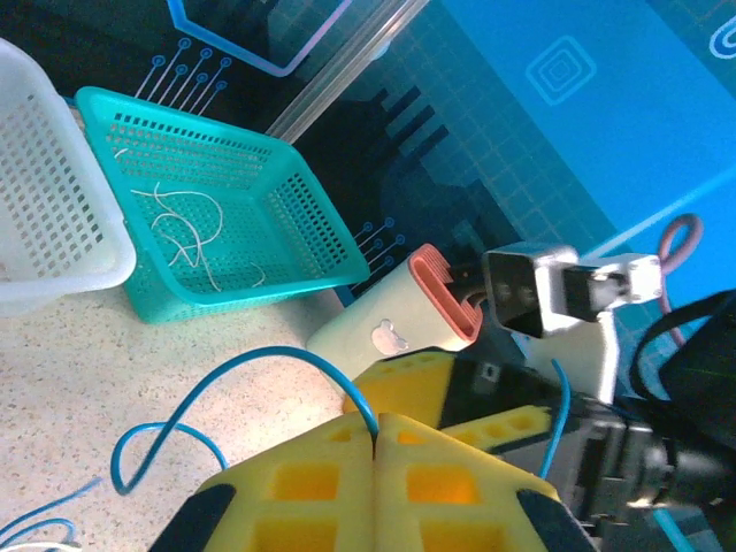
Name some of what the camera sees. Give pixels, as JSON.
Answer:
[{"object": "thin blue cable", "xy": [273, 351]}]

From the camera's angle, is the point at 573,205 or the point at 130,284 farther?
the point at 573,205

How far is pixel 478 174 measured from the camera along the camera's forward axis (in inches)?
27.62

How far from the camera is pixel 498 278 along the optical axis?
22.1cm

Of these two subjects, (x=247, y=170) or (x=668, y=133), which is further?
(x=247, y=170)

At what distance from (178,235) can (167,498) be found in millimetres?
313

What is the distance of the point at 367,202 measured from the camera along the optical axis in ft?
2.635

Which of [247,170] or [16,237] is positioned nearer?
[16,237]

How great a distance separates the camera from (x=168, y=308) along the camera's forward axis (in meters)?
0.427

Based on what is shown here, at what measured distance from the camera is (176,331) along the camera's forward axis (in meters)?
0.485

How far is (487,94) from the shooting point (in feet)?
2.249

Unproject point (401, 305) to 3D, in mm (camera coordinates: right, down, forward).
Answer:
(41, 36, 546)

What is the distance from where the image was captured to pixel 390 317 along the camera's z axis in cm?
55.8

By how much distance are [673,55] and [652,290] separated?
0.539 m

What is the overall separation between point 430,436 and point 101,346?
42.4 centimetres

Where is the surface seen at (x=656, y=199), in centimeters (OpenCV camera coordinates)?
(38.1, -10.0, 58.7)

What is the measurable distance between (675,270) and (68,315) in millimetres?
704

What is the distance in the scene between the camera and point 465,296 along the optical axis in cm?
58.3
